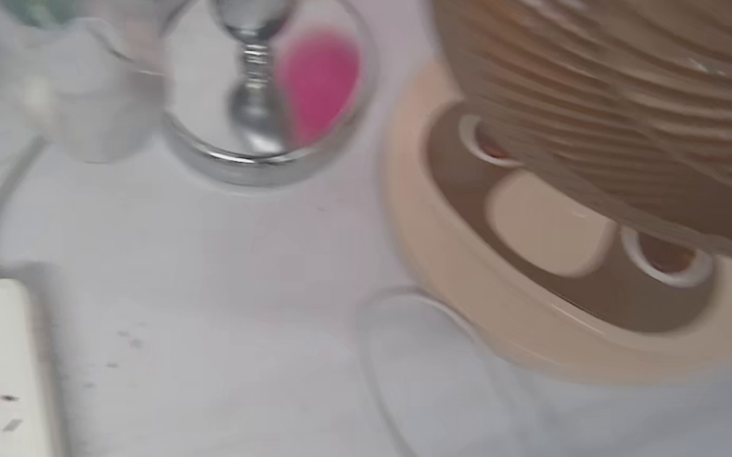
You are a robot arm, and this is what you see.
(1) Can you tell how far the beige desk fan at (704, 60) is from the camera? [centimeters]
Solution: 17.4 cm
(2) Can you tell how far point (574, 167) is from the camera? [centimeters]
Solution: 22.0 cm
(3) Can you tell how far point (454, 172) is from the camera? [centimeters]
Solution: 33.7 cm
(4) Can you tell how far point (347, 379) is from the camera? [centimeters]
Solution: 30.6 cm
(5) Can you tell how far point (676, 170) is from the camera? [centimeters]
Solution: 20.8 cm
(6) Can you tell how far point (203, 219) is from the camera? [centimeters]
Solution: 32.9 cm
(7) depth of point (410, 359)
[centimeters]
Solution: 31.6 cm
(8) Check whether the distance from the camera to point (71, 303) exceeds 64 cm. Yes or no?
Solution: no
